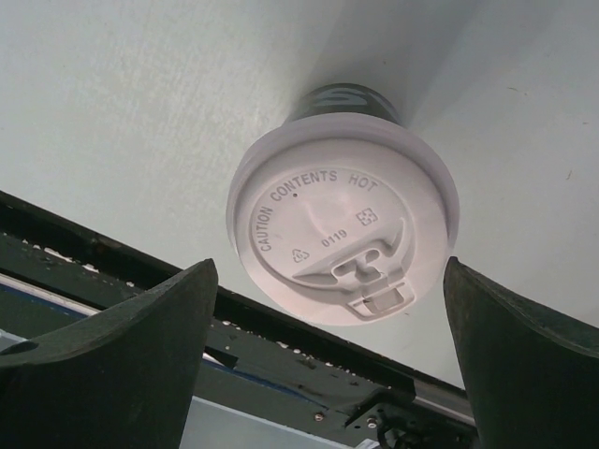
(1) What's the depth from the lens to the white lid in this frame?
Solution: 5.5 inches.
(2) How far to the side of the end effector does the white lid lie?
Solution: 0.2 inches to the right.
